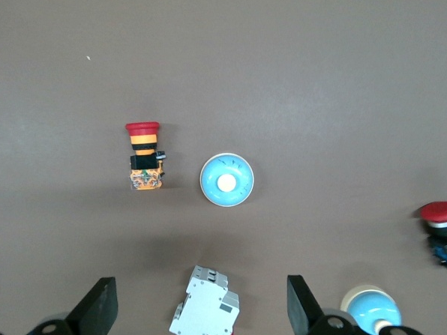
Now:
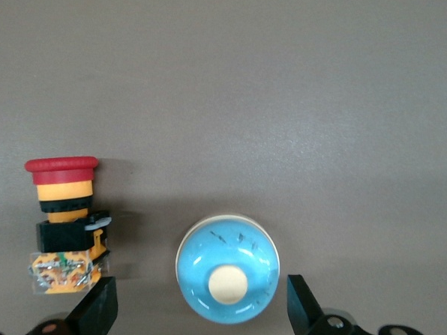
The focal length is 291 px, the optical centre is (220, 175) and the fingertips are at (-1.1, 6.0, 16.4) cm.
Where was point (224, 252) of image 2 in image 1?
[225, 169]
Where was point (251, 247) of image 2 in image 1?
[238, 166]
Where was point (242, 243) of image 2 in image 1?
[234, 164]
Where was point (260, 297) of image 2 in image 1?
[242, 190]
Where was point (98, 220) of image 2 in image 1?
[160, 155]
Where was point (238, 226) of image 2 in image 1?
[232, 157]
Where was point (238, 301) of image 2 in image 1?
[231, 190]
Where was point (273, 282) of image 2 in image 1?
[248, 185]
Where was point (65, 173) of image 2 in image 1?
[144, 130]
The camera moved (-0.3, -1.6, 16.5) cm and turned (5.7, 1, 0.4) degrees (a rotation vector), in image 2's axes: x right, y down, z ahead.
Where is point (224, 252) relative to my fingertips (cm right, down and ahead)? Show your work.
Match in image 1: (225, 169)
Lens distortion: small
Corrected for the turn = (225, 169) rotated by (-5.7, -1, -0.4) degrees = (220, 198)
Shift in y = 198 - 252 = -54 px
Pixels from centre = 198 - 175 = 23 px
Depth = (focal length * move down - pixels from centre * move ahead) / shift = (291 * (-1.6) - 23 * 16.5) / (-54) = (-465.6 - 379.5) / (-54) = -845.1 / (-54) = 15.7 cm
Right of the camera = (x - centre x) * depth / focal length = (224 - 220) * 15.7 / 291 = 0.2 cm
Down from the camera = (y - centre y) * depth / focal length = (252 - 175) * 15.7 / 291 = 4.2 cm
From the fingertips = (right, down, depth) - fingertips = (0.2, 4.2, 15.7) - (-1.1, 6.0, 16.4) = (1.3, -1.8, -0.7) cm
Would closing now pinch that exact spot? no
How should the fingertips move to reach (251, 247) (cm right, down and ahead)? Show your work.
Match in image 1: (238, 166)
Lens distortion: small
Corrected for the turn = (238, 166) rotated by (-5.7, -1, -0.4) degrees = (233, 195)
Shift in y = 195 - 247 = -52 px
Pixels from centre = 195 - 175 = 20 px
Depth = (focal length * move down - pixels from centre * move ahead) / shift = (291 * (-1.6) - 20 * 16.5) / (-52) = (-465.6 - 330) / (-52) = -795.6 / (-52) = 15.3 cm
Right of the camera = (x - centre x) * depth / focal length = (251 - 220) * 15.3 / 291 = 1.6 cm
Down from the camera = (y - centre y) * depth / focal length = (247 - 175) * 15.3 / 291 = 3.8 cm
From the fingertips = (right, down, depth) - fingertips = (1.6, 3.8, 15.3) - (-1.1, 6.0, 16.4) = (2.7, -2.2, -1.1) cm
Would closing now pinch that exact spot? no
